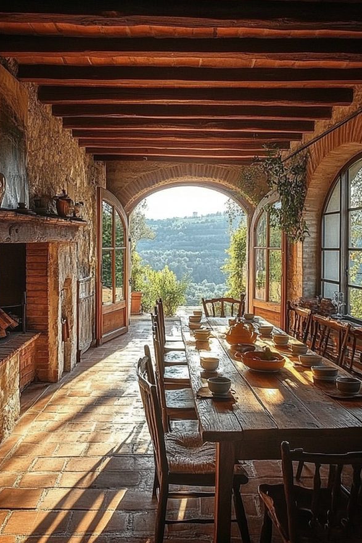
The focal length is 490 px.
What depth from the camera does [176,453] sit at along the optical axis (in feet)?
7.94

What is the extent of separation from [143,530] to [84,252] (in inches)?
185

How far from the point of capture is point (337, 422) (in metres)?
2.05

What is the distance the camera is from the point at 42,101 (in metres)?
4.57

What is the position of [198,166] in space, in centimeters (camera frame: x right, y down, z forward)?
(28, -173, 808)

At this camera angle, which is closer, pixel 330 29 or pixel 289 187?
pixel 330 29

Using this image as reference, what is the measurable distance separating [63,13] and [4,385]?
2542 mm

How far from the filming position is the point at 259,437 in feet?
6.53

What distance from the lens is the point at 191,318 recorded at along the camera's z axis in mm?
4837

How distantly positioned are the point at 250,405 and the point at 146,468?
1.18 m

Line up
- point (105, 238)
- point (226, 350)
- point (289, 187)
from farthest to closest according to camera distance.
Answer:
point (105, 238), point (289, 187), point (226, 350)

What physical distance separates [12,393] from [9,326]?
871mm

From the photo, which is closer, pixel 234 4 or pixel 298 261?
pixel 234 4

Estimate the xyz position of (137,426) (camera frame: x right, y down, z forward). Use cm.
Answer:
(-34, 122, 385)

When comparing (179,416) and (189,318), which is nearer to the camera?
(179,416)

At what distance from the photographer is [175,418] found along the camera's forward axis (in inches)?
124

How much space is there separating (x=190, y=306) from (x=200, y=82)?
890cm

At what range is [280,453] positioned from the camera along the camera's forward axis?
81.1 inches

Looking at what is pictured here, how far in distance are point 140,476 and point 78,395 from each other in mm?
1814

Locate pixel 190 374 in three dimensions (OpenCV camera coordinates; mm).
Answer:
(58, 610, 2895)

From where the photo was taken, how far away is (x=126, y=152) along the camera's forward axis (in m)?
6.94

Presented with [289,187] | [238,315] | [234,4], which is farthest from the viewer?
[289,187]

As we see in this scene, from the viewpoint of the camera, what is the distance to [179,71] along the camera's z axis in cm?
394
